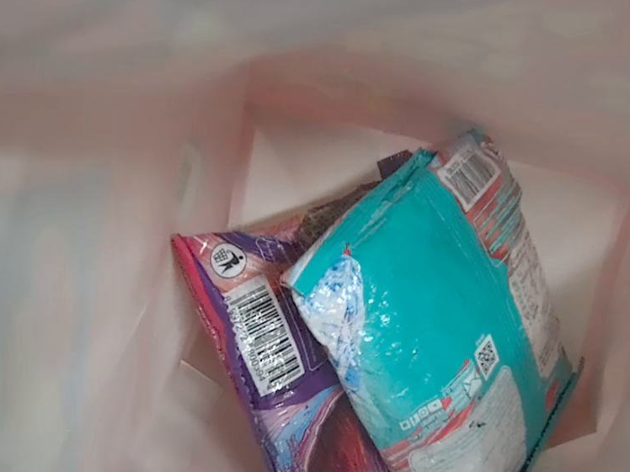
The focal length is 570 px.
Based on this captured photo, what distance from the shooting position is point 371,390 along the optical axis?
216mm

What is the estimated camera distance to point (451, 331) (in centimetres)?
22.2

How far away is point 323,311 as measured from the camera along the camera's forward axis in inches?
8.20

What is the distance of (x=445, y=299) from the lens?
222 millimetres

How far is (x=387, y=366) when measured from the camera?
21.4cm

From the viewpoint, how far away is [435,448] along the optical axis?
225 mm

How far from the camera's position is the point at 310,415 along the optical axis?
0.224 metres

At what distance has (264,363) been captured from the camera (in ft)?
0.751

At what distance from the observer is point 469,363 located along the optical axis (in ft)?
0.741
